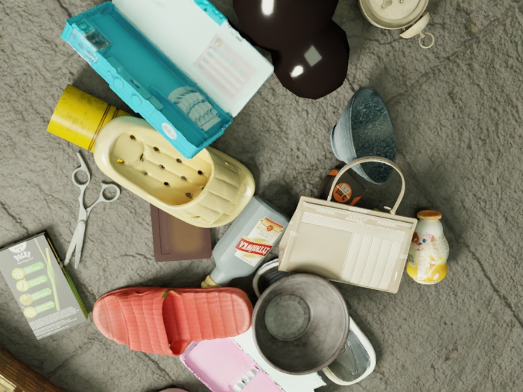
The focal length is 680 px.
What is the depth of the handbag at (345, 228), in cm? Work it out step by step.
Edges: (282, 235), (413, 235)
Physical span across the view ≈ 18.2 cm
Span in the image = 413 - 282 = 131 px
Distance from the camera = focal length * physical span / span in the image = 680 * 18.2 / 131 = 94.5 cm
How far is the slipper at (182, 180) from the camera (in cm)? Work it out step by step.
Edges: (98, 134), (244, 207)
Physical span across the view ≈ 21.9 cm
Span in the image = sqrt((244 - 98)^2 + (207 - 134)^2) = 163 px
Distance from the camera = focal length * physical span / span in the image = 680 * 21.9 / 163 = 91.4 cm
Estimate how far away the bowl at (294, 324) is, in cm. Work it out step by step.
Edges: (300, 273), (300, 374)
Physical span across the view ≈ 14.7 cm
Span in the image = 374 - 273 = 101 px
Distance from the camera = focal length * physical span / span in the image = 680 * 14.7 / 101 = 99.0 cm
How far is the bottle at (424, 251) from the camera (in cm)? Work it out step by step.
Edges: (436, 210), (423, 284)
Physical span across the view ≈ 11.5 cm
Span in the image = sqrt((436 - 423)^2 + (284 - 210)^2) = 75 px
Distance from the camera = focal length * physical span / span in the image = 680 * 11.5 / 75 = 104.3 cm
